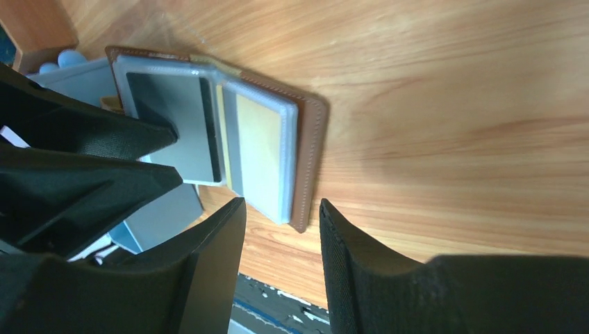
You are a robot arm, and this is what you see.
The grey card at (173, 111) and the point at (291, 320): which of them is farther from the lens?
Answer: point at (291, 320)
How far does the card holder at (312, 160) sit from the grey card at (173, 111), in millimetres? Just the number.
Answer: 101
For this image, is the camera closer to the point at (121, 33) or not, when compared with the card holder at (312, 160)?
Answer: no
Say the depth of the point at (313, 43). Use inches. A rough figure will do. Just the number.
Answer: 6
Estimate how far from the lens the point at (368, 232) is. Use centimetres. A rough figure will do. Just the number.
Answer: 18
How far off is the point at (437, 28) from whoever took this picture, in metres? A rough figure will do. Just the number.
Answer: 0.11
